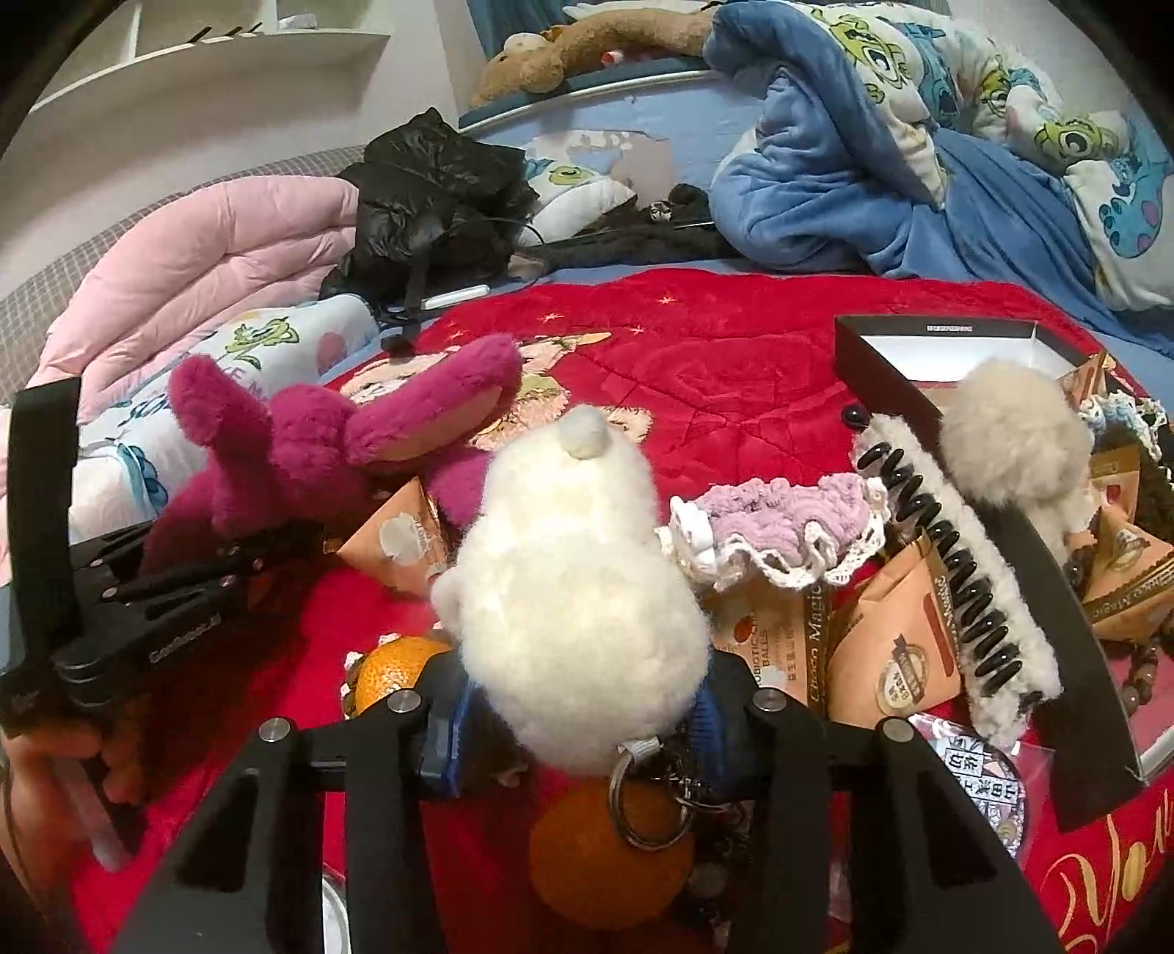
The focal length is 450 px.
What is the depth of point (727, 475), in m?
0.207
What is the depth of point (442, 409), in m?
0.176
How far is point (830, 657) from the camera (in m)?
0.099
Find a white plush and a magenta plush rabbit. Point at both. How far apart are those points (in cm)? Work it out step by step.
White plush: pixel (580, 630), depth ≈ 7.5 cm
Magenta plush rabbit: pixel (303, 455), depth ≈ 16.0 cm
Difference across the image ≈ 12.2 cm
Depth difference = 16.0 - 7.5 = 8.5 cm
Straight-line distance = √(difference across the image² + depth difference²) = √(12.2² + 8.5²) = 14.9 cm
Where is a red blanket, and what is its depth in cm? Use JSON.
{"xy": [727, 359], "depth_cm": 31.7}
